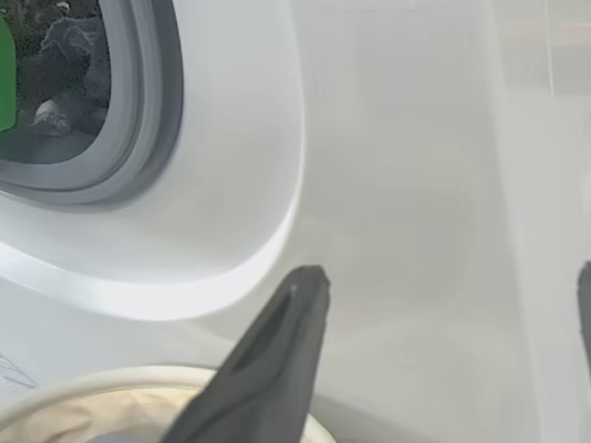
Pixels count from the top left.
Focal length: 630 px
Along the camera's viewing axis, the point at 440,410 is thirty-two centimetres out.
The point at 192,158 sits thirty-one centimetres from the camera.
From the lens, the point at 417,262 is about twenty-five centimetres away.
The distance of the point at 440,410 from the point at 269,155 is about sixteen centimetres.
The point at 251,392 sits eight centimetres from the camera.
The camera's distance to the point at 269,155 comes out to twenty-eight centimetres.
